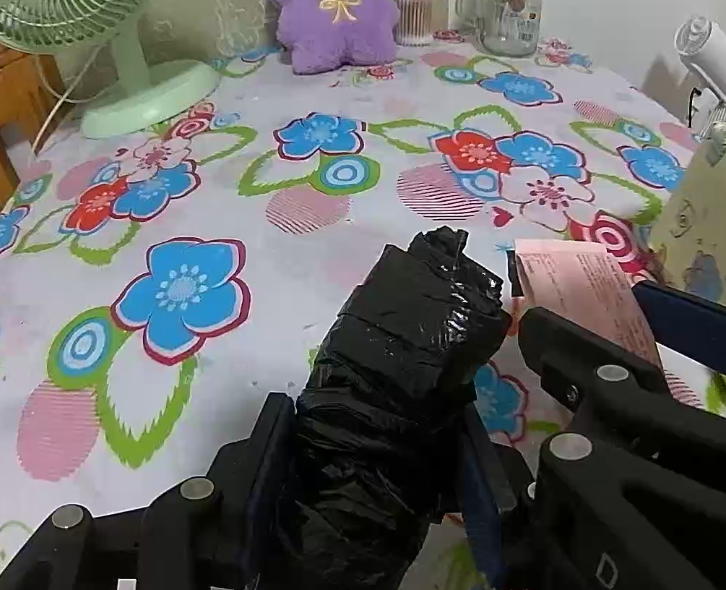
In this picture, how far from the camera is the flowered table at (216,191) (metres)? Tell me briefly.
I'd estimate 0.298 m.
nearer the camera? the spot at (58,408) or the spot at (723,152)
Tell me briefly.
The spot at (723,152) is the nearer one.
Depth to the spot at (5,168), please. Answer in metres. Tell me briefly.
Close to 0.497 m.
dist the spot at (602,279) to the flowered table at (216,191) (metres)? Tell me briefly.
Somewhere around 0.256 m.
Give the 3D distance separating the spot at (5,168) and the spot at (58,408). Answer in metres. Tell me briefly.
0.559 m
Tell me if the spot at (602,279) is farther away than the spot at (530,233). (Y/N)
N
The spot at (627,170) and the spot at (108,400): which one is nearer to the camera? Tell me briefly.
the spot at (108,400)
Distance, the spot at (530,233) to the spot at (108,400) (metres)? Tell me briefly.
~0.249 m
